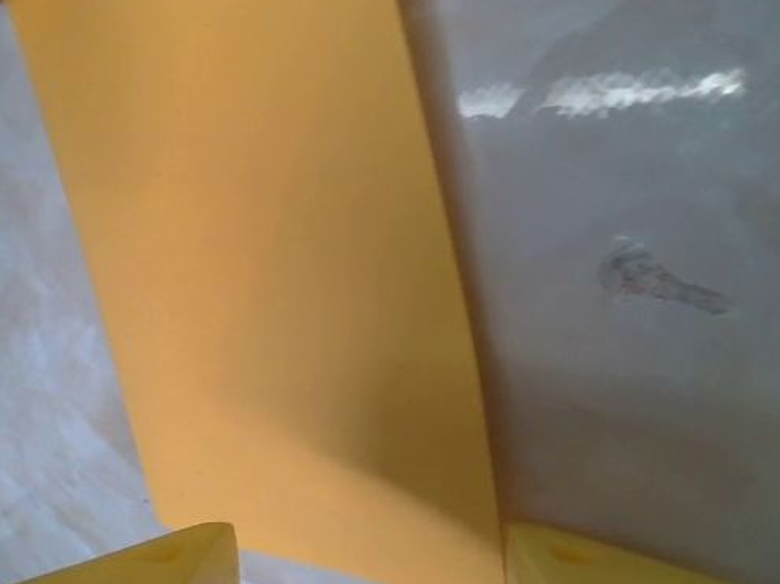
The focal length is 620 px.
Prompt: am I lined up on the orange paper sheet at (223, 79) to within 3 cm
Write 1 for yes and 0 for no.
Response: 0

Prompt: What's the remaining forward stroke to the orange paper sheet at (223, 79)?
Response: about 3.5 cm

